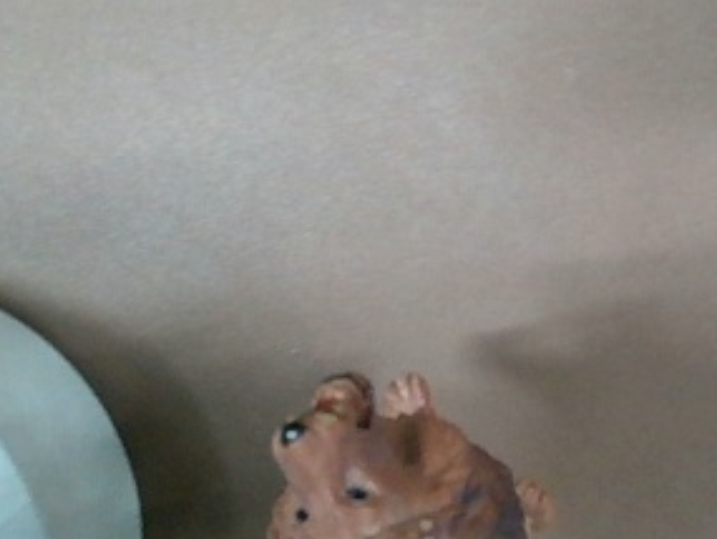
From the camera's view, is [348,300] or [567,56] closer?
[567,56]

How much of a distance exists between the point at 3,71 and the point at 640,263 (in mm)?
150

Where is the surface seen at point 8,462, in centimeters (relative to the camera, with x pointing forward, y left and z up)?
(21.1, 7.1, -4.0)

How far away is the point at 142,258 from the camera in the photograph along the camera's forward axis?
0.764 feet

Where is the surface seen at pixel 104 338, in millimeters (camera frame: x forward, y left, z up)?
(239, 59, -17)

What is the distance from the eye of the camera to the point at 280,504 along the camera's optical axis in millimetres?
126

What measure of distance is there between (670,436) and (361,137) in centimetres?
9.5

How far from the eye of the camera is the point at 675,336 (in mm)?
204

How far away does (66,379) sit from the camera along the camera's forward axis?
237 millimetres

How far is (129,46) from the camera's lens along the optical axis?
22.5 cm

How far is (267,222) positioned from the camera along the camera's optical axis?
0.223 m

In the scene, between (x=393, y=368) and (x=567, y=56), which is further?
(x=393, y=368)

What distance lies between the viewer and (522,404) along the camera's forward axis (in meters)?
0.215

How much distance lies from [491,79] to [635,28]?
31 millimetres

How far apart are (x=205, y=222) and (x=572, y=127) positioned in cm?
8.5

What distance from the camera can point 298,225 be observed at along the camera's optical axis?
222 mm

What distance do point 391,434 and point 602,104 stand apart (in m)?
0.103

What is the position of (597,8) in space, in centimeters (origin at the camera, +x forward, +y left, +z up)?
(19.7, -4.9, 5.4)

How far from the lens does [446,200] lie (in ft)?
0.696

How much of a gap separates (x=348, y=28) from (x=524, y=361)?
81mm
